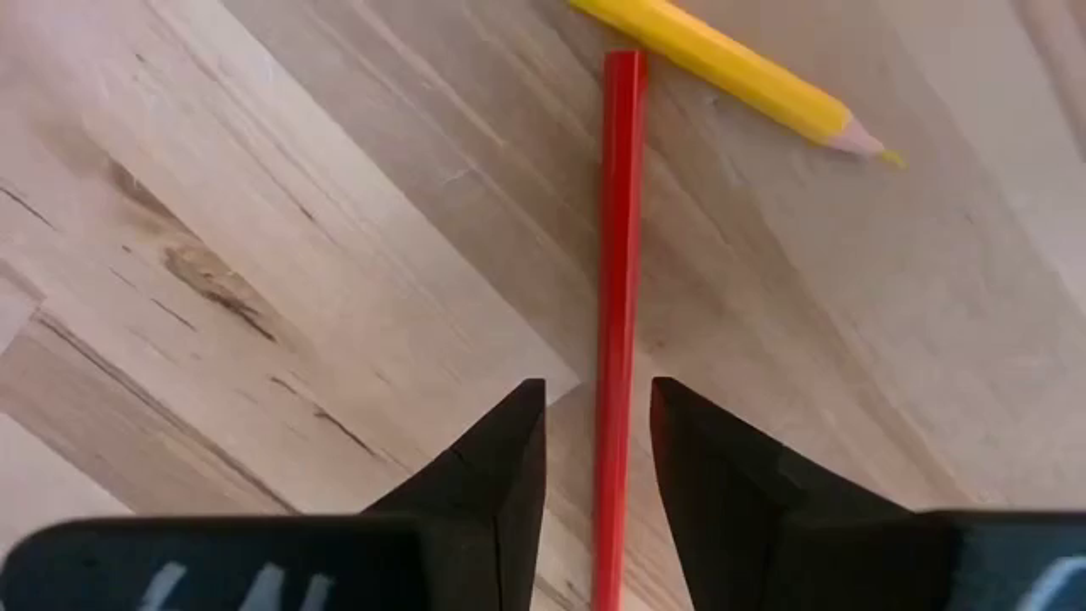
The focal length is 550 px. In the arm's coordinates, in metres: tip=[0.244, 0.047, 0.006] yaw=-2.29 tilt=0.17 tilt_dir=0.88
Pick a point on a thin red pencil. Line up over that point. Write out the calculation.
Thin red pencil: pixel (620, 289)
Spot straight below the gripper: (612, 371)
Offset right in the image ≈ 0.001 m
Offset up in the image ≈ 0.019 m
Image right, in the arm's axes = (cos(yaw), sin(yaw)) = (cos(-2.29), sin(-2.29)) = (-0.659, -0.752)
Image up, in the arm's axes = (-sin(yaw), cos(yaw)) = (0.752, -0.659)
Move = offset right * image right + offset up * image up = 0.001 * (-0.659, -0.752) + 0.019 * (0.752, -0.659) = (0.014, -0.013) m
Goal = tip + move = (0.244, 0.047) + (0.014, -0.013) = (0.258, 0.034) m
Length of the move = sqrt(0.014^2 + (-0.013)^2) = 0.019 m
Lined up to begin with (within 0.02 m)? 0.019 < 0.02, so yes
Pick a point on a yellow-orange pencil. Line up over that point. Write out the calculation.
Yellow-orange pencil: pixel (733, 73)
Spot straight below the gripper: (612, 371)
Offset right in the image ≈ 0.019 m
Offset up in the image ≈ 0.060 m
Image right, in the arm's axes = (cos(yaw), sin(yaw)) = (cos(-2.29), sin(-2.29)) = (-0.659, -0.752)
Image up, in the arm's axes = (-sin(yaw), cos(yaw)) = (0.752, -0.659)
Move = offset right * image right + offset up * image up = 0.019 * (-0.659, -0.752) + 0.060 * (0.752, -0.659) = (0.033, -0.054) m
Goal = tip + move = (0.244, 0.047) + (0.033, -0.054) = (0.277, -0.007) m
Length of the move = sqrt(0.033^2 + (-0.054)^2) = 0.063 m
Lined up to begin with (within 0.02 m)? 0.063 >= 0.02, so no
